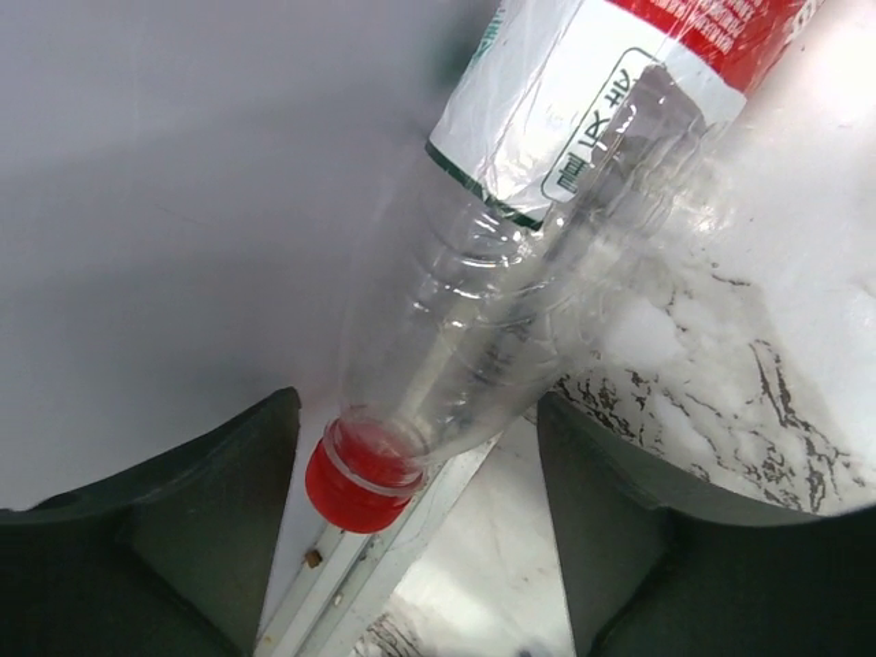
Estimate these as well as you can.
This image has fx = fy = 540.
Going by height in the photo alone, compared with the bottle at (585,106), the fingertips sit lower.
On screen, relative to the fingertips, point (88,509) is lower.
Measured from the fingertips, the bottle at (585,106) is 8.7 cm away.
